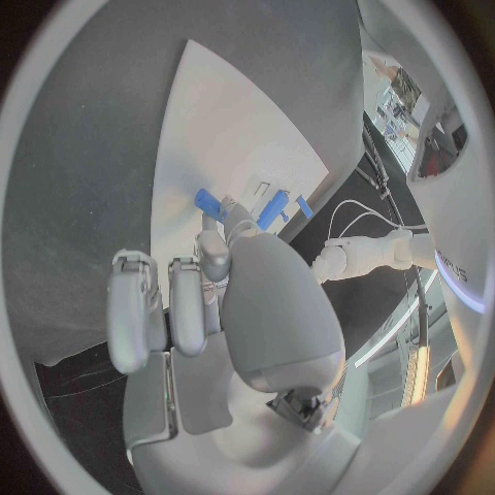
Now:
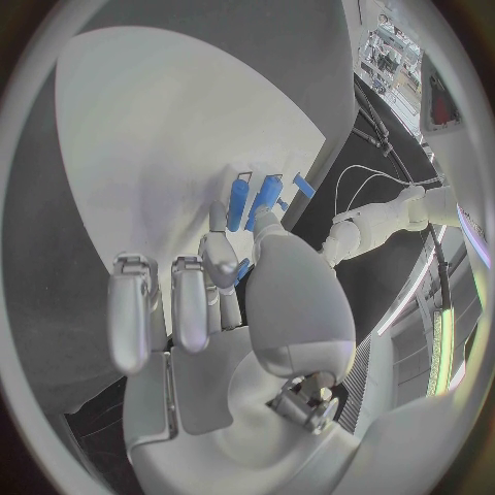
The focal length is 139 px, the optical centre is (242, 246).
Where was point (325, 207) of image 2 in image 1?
[321, 231]
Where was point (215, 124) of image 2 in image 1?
[255, 145]
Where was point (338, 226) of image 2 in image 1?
[329, 249]
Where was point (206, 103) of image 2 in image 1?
[254, 131]
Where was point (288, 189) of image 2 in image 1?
[291, 205]
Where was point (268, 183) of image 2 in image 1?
[279, 195]
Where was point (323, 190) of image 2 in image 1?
[321, 215]
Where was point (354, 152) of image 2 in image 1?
[354, 189]
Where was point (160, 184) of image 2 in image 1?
[212, 171]
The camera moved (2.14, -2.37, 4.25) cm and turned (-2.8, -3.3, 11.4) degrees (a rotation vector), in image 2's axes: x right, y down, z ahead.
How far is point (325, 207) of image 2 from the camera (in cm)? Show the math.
Same point in image 1: (321, 231)
Lens distortion: too large to triangulate
Depth by eye ≈ 65.3 cm
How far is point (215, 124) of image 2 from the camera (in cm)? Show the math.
Same point in image 1: (255, 145)
Lens distortion: too large to triangulate
Depth by eye ≈ 8.0 cm
